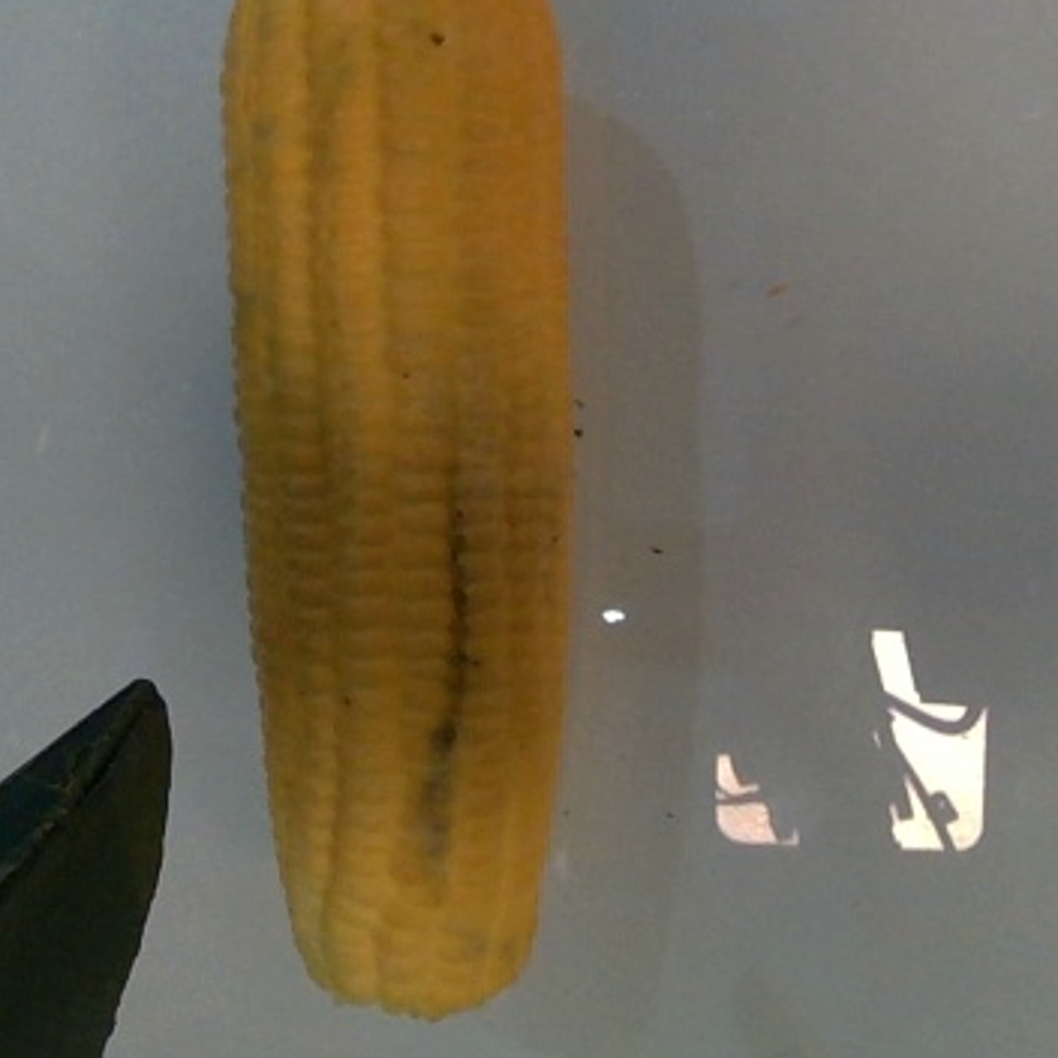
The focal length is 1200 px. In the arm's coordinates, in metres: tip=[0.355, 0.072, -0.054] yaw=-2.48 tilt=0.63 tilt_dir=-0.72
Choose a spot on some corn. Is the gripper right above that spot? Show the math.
Corn: pixel (392, 76)
Where the gripper would land: (688, 656)
Error right in the image ~ -0.037 m
Error up in the image ~ 0.077 m
Image right, in the arm's axes = (cos(yaw), sin(yaw)) = (cos(-2.48), sin(-2.48)) = (-0.789, -0.614)
Image up, in the arm's axes = (-sin(yaw), cos(yaw)) = (0.614, -0.789)
Move = error right * image right + error up * image up = -0.037 * (-0.789, -0.614) + 0.077 * (0.614, -0.789) = (0.076, -0.038) m
New position = tip + move = (0.355, 0.072) + (0.076, -0.038) = (0.431, 0.034) m
Distance to move = sqrt(0.076**2 + (-0.038)**2) = 0.085 m
Lined up (within 0.02 m)? 0.085 >= 0.02, so no
